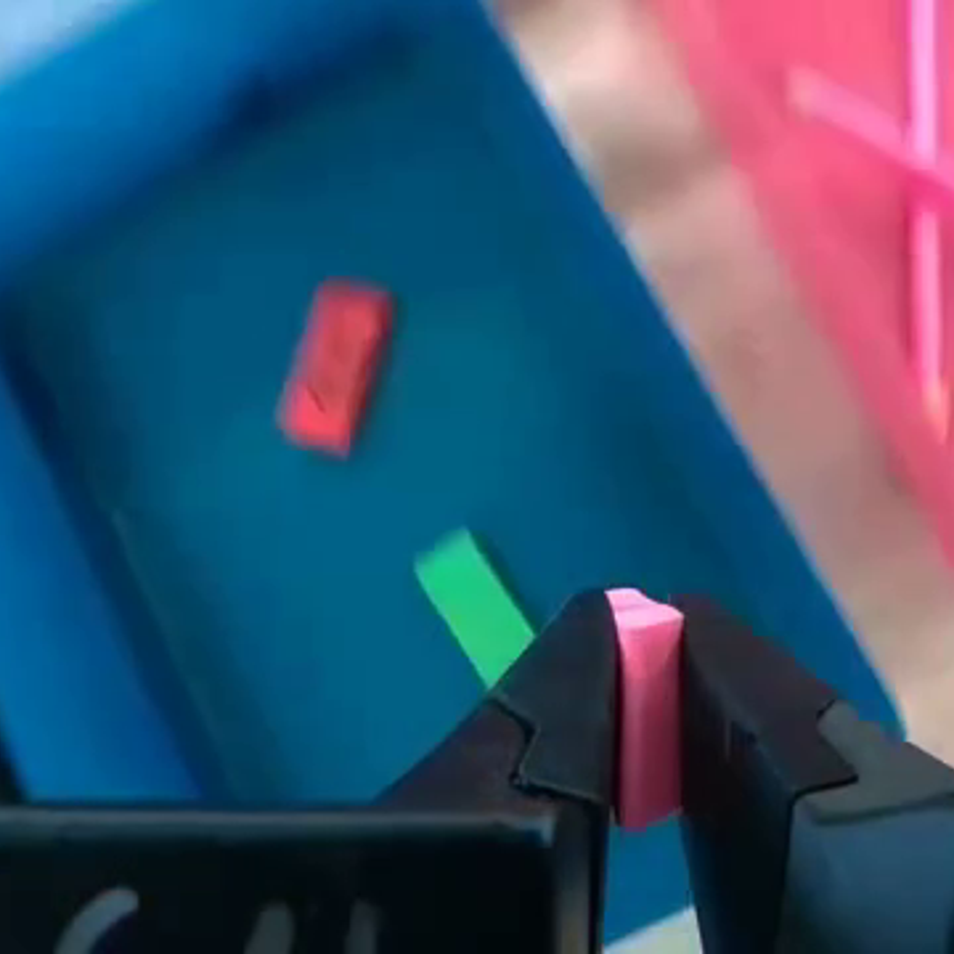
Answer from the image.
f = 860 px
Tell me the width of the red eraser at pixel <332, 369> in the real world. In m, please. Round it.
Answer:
0.03 m
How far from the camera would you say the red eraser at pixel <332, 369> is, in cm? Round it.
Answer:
26 cm
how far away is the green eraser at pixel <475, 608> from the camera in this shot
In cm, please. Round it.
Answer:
25 cm
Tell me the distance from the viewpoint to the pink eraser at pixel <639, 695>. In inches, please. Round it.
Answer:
3 in
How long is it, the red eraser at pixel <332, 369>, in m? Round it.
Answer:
0.05 m
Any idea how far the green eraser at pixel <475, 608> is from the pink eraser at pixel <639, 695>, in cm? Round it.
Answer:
17 cm
